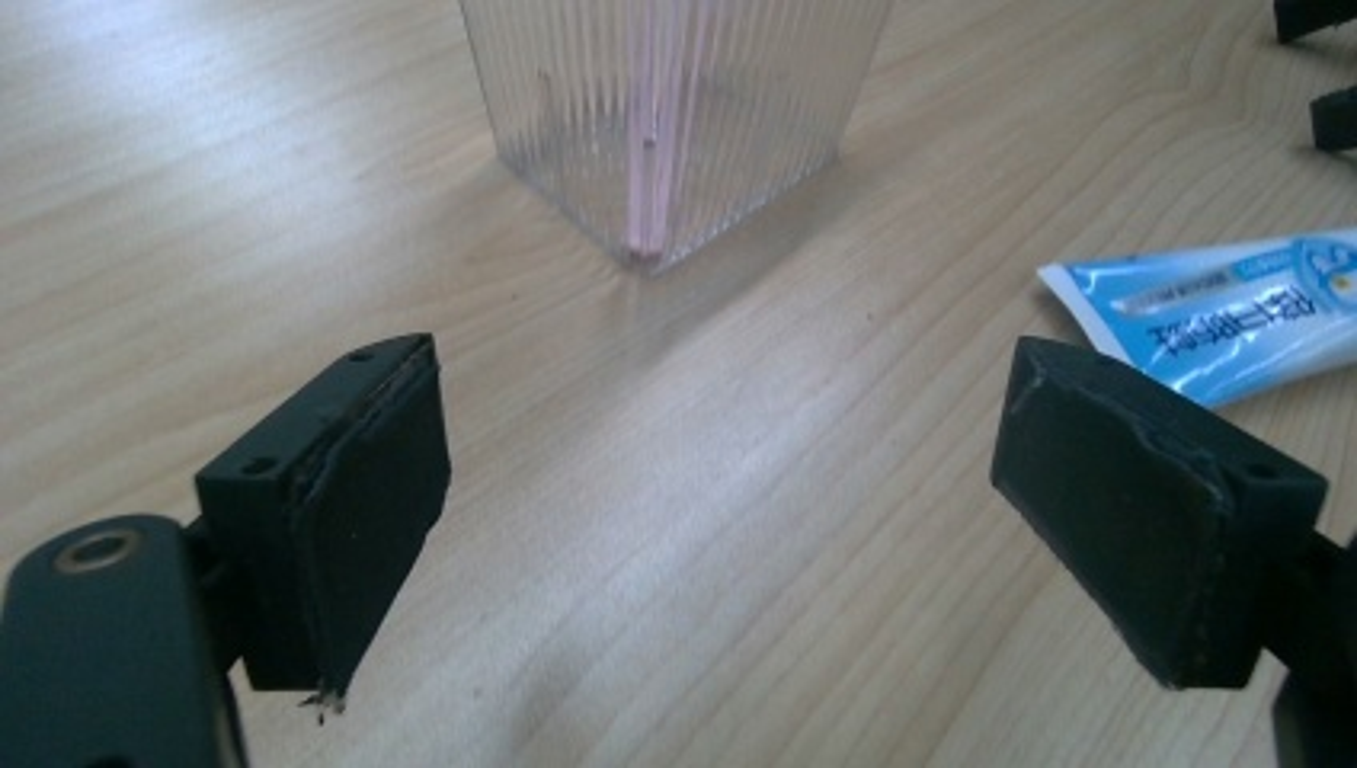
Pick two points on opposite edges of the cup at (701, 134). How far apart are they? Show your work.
Real size ~ 11.8 cm
Endpoints: (494, 134), (843, 134)
Size in pixels = 843 - 494 = 349 px
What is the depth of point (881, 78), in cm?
28.3
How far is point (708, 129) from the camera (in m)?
0.181
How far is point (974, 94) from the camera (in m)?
0.281
